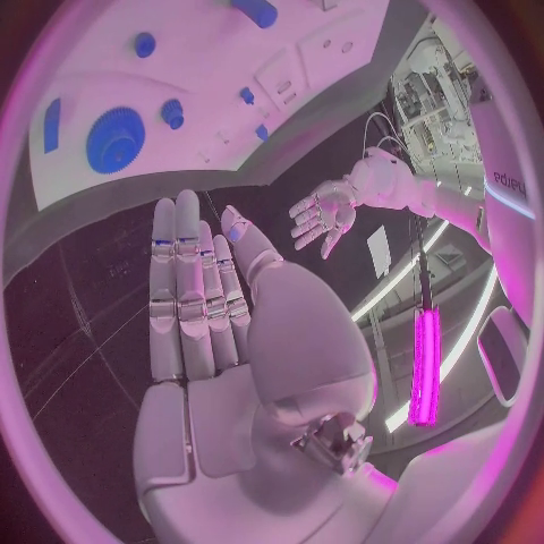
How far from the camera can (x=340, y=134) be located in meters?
0.584

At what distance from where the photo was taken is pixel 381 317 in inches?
105.22

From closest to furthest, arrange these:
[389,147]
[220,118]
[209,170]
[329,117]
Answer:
1. [220,118]
2. [209,170]
3. [329,117]
4. [389,147]

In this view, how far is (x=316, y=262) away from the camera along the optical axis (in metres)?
1.073

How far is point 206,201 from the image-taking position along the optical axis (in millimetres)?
876

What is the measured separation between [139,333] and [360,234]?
1461 millimetres

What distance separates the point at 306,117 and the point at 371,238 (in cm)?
104.0

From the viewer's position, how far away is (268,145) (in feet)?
1.168

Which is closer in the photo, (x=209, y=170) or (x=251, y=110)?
(x=251, y=110)

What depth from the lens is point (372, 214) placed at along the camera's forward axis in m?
1.002

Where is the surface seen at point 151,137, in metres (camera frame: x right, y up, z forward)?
(-0.132, 0.124, 0.119)

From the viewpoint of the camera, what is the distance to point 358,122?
1.694ft

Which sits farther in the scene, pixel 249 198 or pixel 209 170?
pixel 249 198

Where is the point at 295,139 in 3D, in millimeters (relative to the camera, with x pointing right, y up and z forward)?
(93, 343, 421)

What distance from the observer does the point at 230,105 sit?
161 mm

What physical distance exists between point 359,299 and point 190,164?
1.328 metres

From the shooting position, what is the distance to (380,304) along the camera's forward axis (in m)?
2.664

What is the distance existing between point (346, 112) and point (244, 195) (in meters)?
0.707

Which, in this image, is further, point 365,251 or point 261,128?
point 365,251

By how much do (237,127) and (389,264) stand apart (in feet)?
4.741

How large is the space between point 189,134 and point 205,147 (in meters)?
0.053

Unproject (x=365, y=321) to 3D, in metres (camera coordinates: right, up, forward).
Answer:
(1.993, -0.795, 2.644)

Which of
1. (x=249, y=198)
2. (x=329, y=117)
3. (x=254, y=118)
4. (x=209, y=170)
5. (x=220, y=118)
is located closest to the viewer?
(x=220, y=118)
